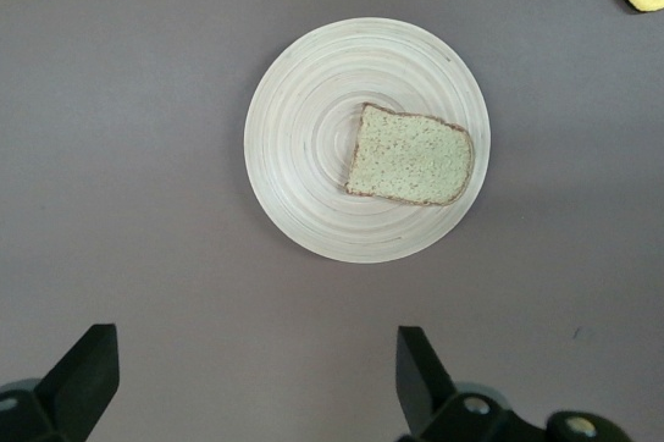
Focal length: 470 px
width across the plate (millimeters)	303
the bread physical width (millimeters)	141
